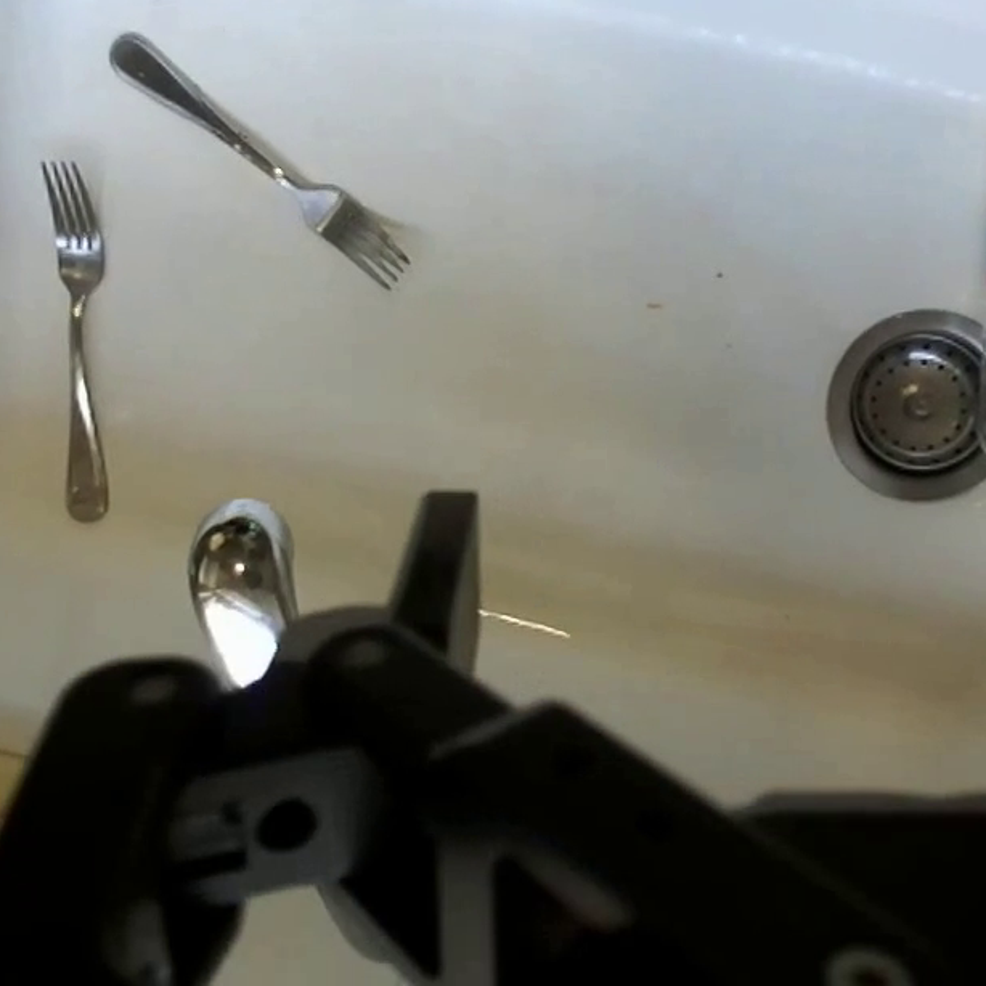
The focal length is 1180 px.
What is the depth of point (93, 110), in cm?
68.1
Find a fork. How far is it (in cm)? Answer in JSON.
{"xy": [339, 217], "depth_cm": 68.3}
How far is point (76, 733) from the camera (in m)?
0.101
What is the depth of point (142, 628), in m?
0.665
